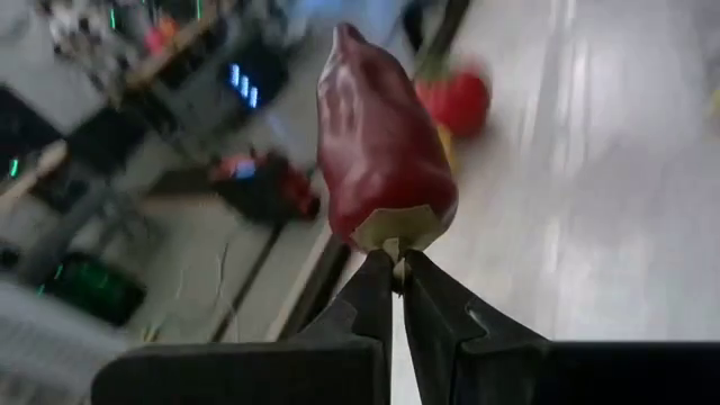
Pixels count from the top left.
distance from the point at <62, 360> to the pepper near <381, 140> ... 1336 millimetres
depth of the pepper near <381, 140> ... 107 millimetres
the point at <610, 338> depth (from camera) ... 181 millimetres
the point at <471, 299>/the point at <77, 231> farther from lens ... the point at <77, 231>
true distance the point at <558, 219> to the point at <610, 338> ... 81 millimetres
the point at <558, 219> depth estimate ... 238 millimetres
camera depth of the point at <84, 300> ... 1960 millimetres
z offset the point at <62, 360> from the point at <633, 298> ... 835 millimetres
